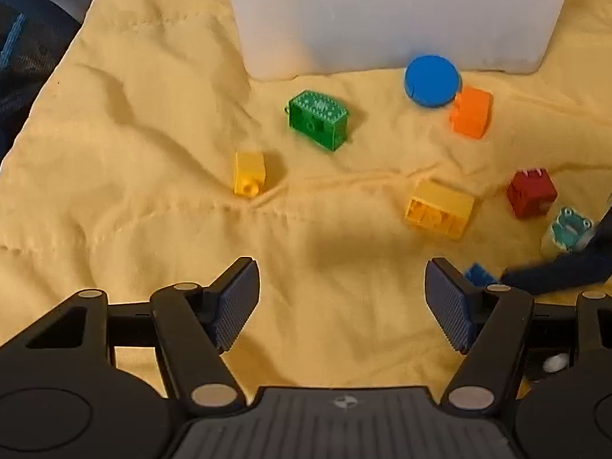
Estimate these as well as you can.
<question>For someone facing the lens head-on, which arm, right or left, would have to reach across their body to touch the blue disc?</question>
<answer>right</answer>
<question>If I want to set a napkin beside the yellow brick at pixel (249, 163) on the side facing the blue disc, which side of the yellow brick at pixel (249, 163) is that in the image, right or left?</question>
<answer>right</answer>
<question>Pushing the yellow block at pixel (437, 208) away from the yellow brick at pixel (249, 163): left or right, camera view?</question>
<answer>right</answer>
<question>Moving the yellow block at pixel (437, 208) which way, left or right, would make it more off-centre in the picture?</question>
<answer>right</answer>
